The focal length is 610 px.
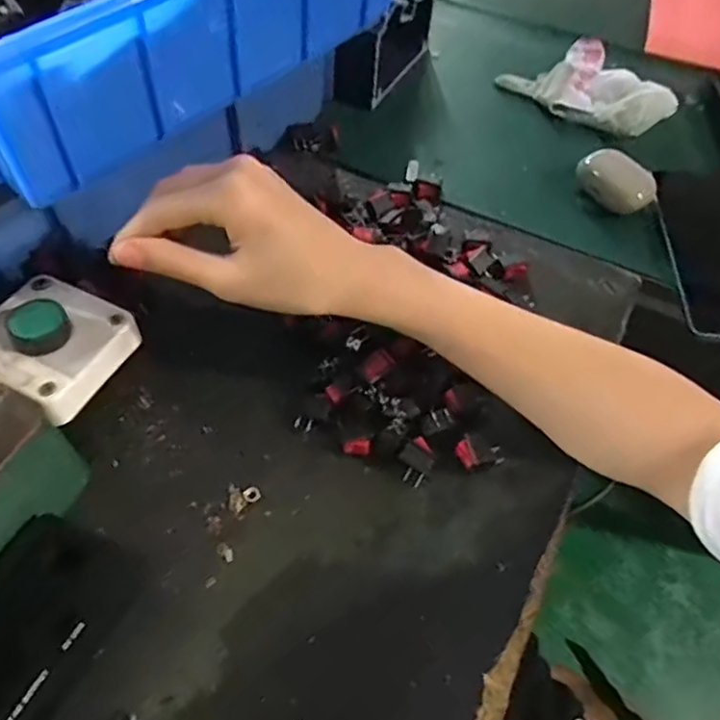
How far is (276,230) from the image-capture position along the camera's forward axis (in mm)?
286

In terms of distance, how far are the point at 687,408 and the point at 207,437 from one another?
268 mm

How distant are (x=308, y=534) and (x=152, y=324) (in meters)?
0.171

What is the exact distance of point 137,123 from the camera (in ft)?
1.053

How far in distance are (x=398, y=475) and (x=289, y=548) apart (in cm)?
7.0

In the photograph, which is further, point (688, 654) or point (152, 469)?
point (688, 654)

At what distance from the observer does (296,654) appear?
0.291 m

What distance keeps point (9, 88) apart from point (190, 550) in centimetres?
22.8

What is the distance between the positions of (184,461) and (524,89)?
1.415ft

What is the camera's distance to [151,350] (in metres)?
0.383

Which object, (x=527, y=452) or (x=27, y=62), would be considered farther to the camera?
(x=527, y=452)

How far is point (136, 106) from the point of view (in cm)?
31.3

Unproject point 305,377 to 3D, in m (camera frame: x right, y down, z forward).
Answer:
(-0.033, 0.011, 0.365)

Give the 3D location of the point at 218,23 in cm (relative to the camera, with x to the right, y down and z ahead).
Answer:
(-7.4, -17.5, 31.9)

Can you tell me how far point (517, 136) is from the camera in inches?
20.04

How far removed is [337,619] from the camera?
300 mm

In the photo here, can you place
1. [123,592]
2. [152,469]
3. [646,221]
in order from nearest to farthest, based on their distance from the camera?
[123,592] → [152,469] → [646,221]

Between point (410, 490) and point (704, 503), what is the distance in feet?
0.487

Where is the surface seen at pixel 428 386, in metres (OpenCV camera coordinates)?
(0.041, 0.016, 0.359)

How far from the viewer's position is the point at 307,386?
1.187ft

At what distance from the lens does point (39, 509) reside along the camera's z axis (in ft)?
0.992

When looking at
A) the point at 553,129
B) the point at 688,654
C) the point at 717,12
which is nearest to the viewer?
the point at 553,129
